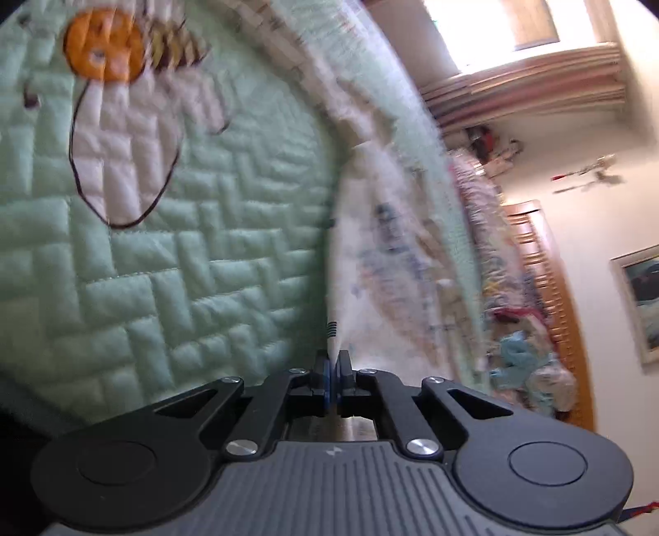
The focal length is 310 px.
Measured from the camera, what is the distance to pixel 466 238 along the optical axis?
45.49 inches

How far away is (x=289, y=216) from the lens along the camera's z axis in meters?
0.178

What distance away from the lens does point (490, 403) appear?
7.5cm

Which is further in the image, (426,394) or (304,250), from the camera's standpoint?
(304,250)

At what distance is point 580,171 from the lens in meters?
1.723

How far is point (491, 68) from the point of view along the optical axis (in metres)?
1.725

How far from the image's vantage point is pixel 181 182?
11.5 cm

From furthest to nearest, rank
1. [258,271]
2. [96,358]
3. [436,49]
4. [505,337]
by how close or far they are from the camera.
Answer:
[436,49]
[505,337]
[258,271]
[96,358]

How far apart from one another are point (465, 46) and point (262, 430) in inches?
110.36

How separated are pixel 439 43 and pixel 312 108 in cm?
235.1

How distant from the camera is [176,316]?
0.335ft

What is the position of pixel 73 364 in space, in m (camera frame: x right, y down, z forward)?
(-0.077, 0.024, 0.065)

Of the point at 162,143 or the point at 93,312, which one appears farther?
the point at 162,143

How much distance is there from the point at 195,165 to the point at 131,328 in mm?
78

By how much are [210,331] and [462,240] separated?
1016mm

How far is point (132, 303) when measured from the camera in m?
0.088

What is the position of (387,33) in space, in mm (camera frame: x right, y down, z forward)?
(390, -1842, 1693)

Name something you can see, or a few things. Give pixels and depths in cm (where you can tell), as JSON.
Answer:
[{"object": "white printed garment", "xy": [396, 264]}, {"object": "green quilt", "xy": [206, 248], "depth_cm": 12.2}]
